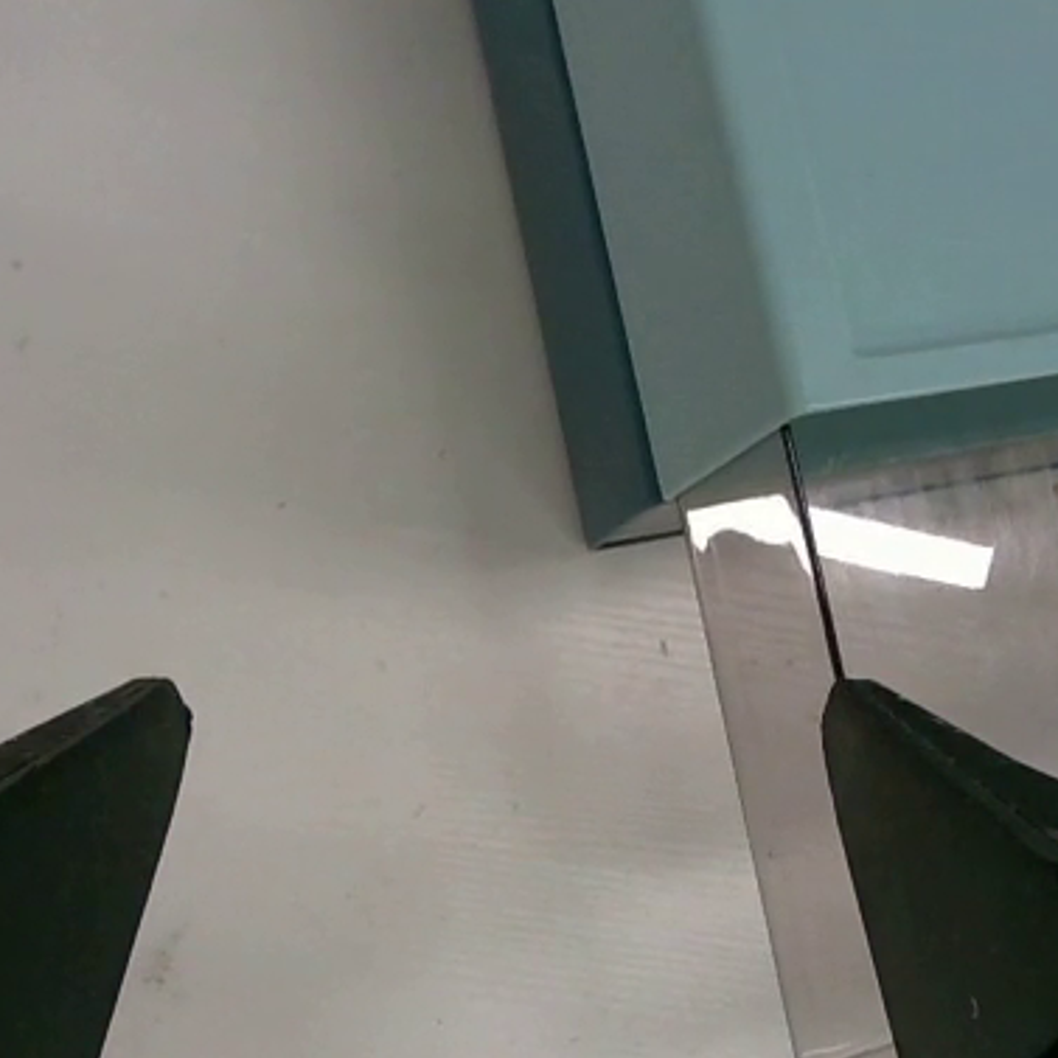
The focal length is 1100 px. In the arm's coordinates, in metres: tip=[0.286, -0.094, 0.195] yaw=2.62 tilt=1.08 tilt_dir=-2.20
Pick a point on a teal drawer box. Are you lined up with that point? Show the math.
Teal drawer box: at (983, 164)
Where the gripper would land, going straight down: (422, 751)
Gap right in the image ≈ 0.095 m
Gap up in the image ≈ 0.107 m
Image right, in the arm's axes = (cos(yaw), sin(yaw)) = (cos(2.62), sin(2.62)) = (-0.867, 0.498)
Image up, in the arm's axes = (-sin(yaw), cos(yaw)) = (-0.498, -0.867)
Move = gap right × image right + gap up × image up = 0.095 × (-0.867, 0.498) + 0.107 × (-0.498, -0.867) = (-0.136, -0.045) m
Target = tip + move = (0.286, -0.094) + (-0.136, -0.045) = (0.150, -0.139) m
Length of the move = √((-0.136)² + (-0.045)²) = 0.143 m
Lined up (within 0.02 m)? 0.143 ≥ 0.02, so no
